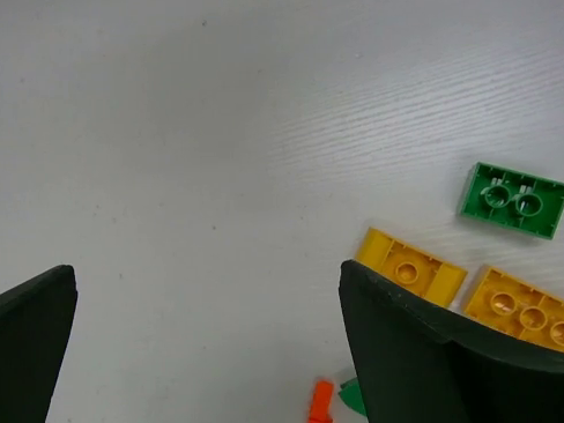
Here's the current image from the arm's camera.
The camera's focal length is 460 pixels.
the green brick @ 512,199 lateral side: Right.
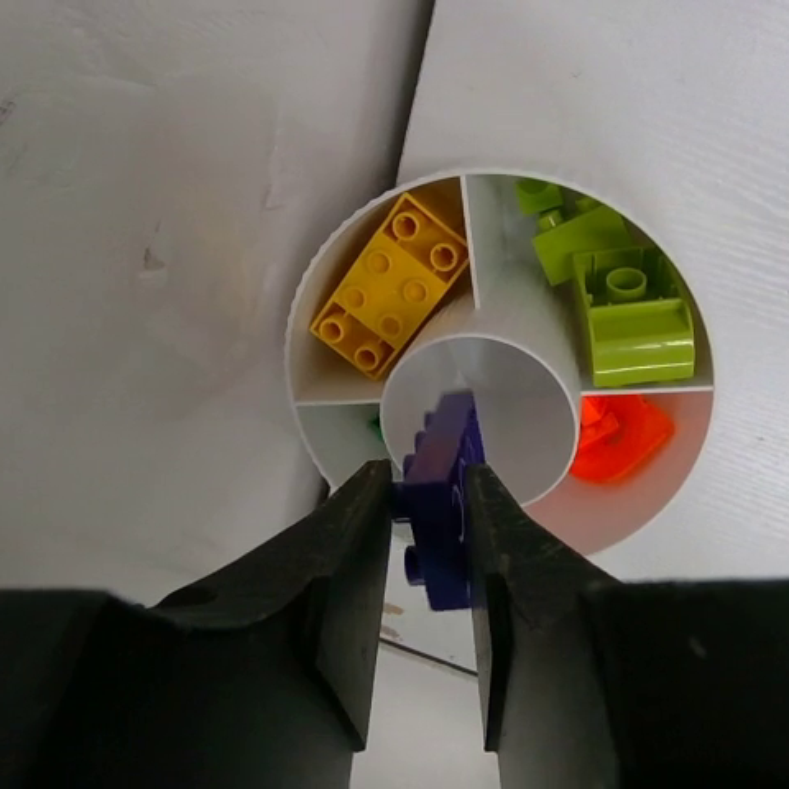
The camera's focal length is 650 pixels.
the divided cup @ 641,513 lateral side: Right.
